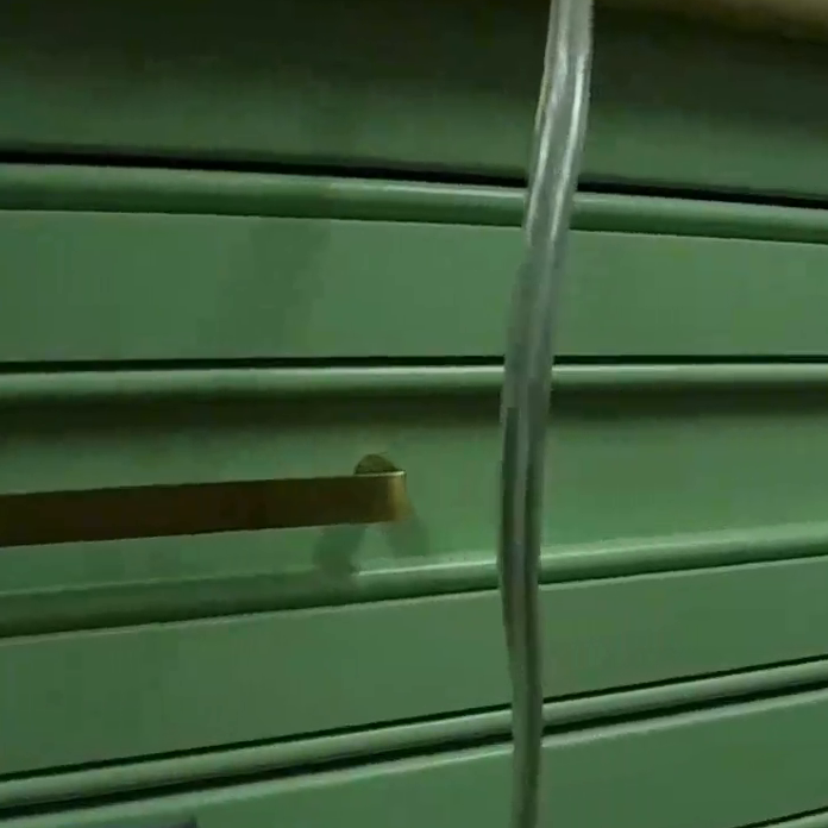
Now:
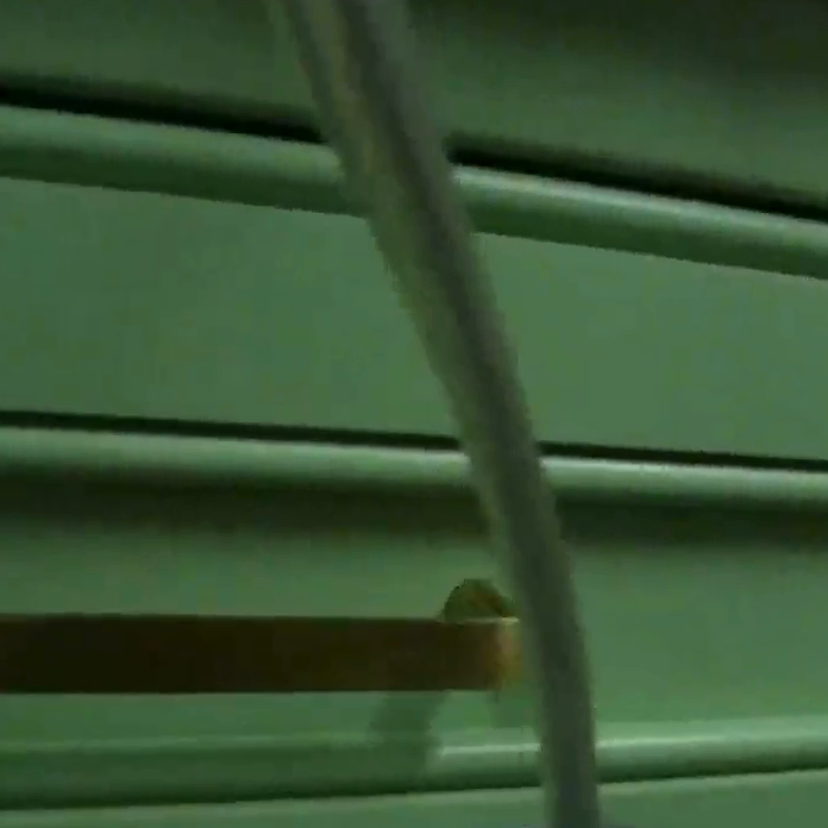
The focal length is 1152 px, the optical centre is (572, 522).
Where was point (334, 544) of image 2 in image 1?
[274, 436]
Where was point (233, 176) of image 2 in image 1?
[187, 197]
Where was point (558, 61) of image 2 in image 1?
[393, 101]
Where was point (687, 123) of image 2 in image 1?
[485, 133]
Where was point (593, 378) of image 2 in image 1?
[438, 311]
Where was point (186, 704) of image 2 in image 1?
[184, 552]
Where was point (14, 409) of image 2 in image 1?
[57, 361]
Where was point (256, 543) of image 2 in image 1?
[221, 439]
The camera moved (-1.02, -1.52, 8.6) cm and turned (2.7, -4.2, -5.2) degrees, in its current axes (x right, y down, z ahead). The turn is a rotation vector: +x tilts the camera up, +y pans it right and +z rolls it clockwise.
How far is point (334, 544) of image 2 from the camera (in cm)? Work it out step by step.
Match in image 1: (274, 436)
Lens distortion: small
Corrected for the turn = (274, 436) rotated by (-2.7, 4.2, 5.2) degrees = (370, 469)
Parallax in y = 469 − 544 = -75 px
Pixels from centre = 469 − 522 = -53 px
Depth = (focal length × move down − pixels from centre × move ahead) ÷ parallax = (1152 × (-1.52) − (-53) × 8.6) ÷ (-75) = (-1751.04 − (-455.8)) ÷ (-75) = -1295.24 ÷ (-75) = 17.3 cm
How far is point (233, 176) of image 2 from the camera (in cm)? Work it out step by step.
Match in image 1: (187, 197)
Lens distortion: too large to triangulate
Depth ≈ 14.8 cm
